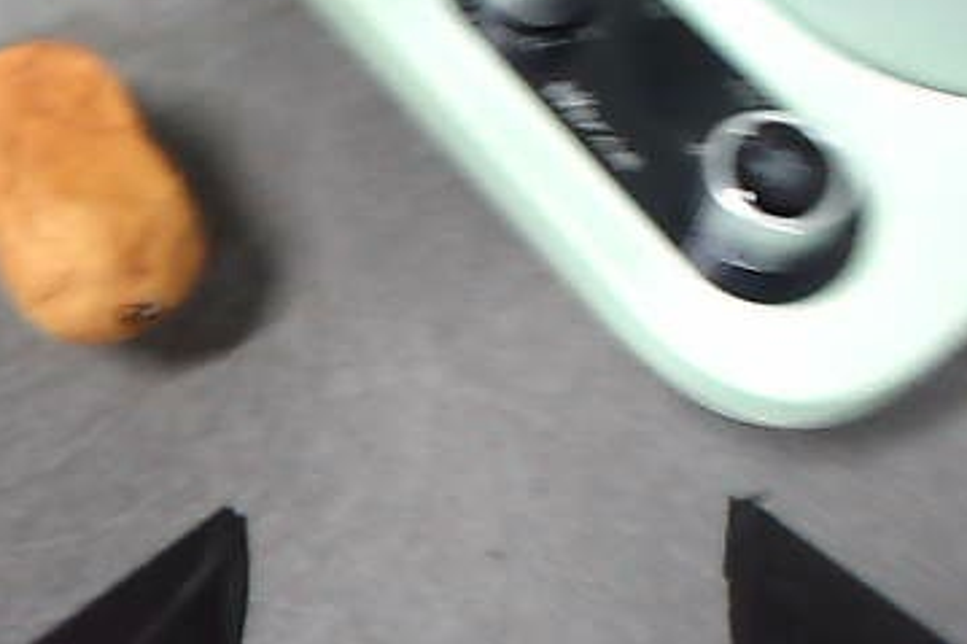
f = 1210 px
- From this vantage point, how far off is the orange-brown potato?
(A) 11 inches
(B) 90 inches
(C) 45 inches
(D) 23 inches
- (A)
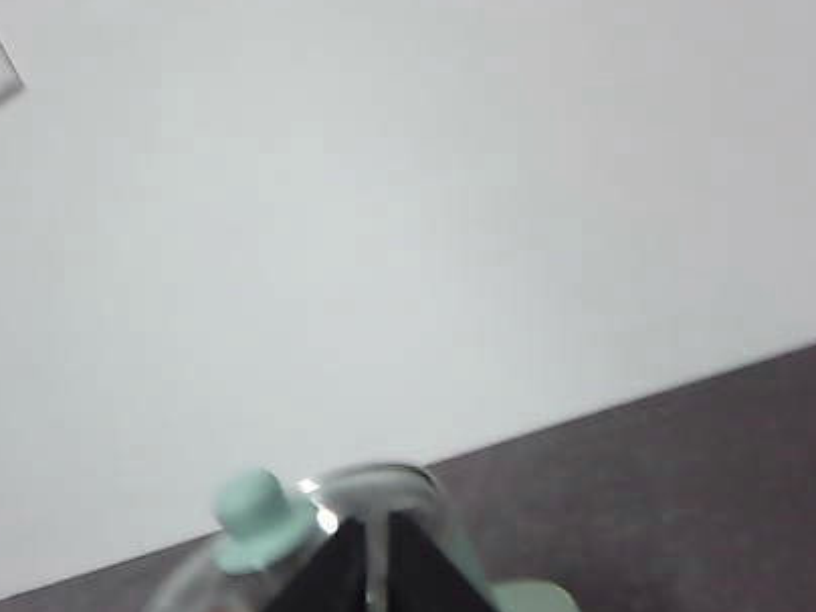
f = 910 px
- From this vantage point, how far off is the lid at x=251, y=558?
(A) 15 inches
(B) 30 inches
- (A)
